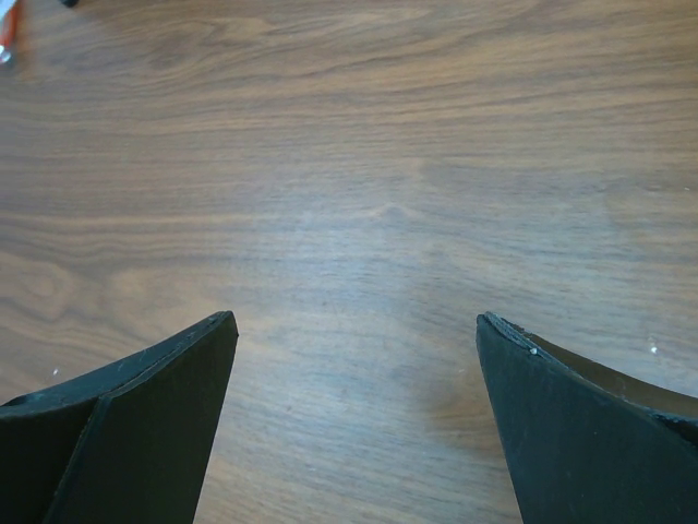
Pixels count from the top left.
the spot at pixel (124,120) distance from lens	336 mm
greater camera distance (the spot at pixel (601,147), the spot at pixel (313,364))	the spot at pixel (313,364)
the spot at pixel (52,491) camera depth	63 mm
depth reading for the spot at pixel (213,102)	299 mm
